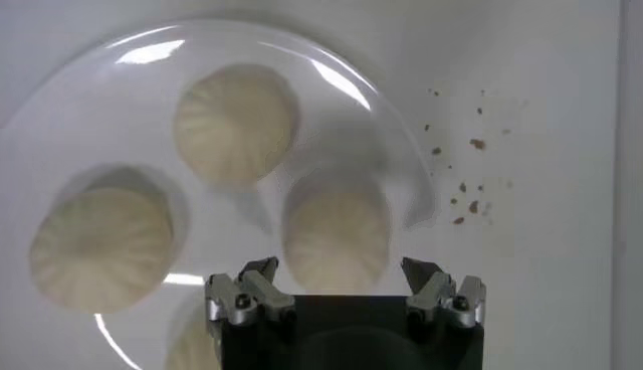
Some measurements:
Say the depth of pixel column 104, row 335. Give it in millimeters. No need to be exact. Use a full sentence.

Looking through the camera, pixel column 104, row 335 is about 236 mm away.

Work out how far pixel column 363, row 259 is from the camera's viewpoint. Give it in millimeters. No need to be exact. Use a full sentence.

The camera is separated from pixel column 363, row 259 by 263 mm.

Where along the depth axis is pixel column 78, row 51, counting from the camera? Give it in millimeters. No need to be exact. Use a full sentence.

In this image, the depth of pixel column 78, row 51 is roughly 237 mm.

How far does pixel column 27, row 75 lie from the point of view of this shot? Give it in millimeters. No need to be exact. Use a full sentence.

The camera is separated from pixel column 27, row 75 by 232 mm.

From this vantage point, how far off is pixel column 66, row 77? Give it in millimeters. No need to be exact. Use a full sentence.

From the lens, pixel column 66, row 77 is about 213 mm away.

